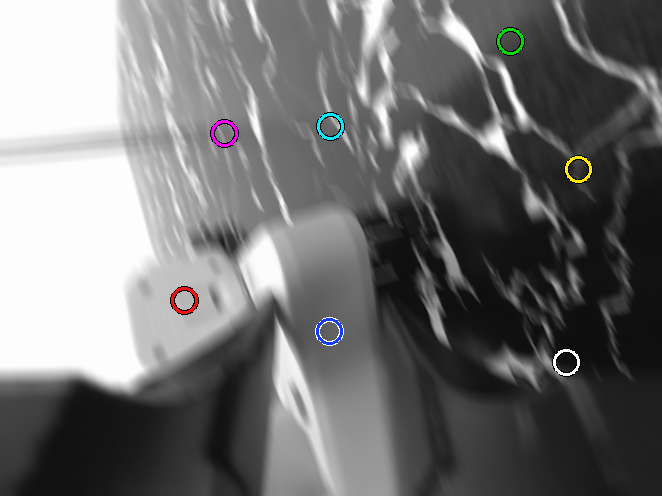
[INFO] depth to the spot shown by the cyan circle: 17.6 centimetres
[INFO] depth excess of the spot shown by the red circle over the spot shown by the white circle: 9.5 centimetres
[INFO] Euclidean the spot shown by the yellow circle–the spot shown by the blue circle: 8.2 centimetres
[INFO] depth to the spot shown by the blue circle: 13.0 centimetres
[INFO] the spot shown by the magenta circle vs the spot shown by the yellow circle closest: The spot shown by the yellow circle
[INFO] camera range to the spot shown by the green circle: 10.0 centimetres
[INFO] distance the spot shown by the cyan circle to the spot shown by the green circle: 8.9 centimetres
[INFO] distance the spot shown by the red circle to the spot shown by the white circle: 16.6 centimetres
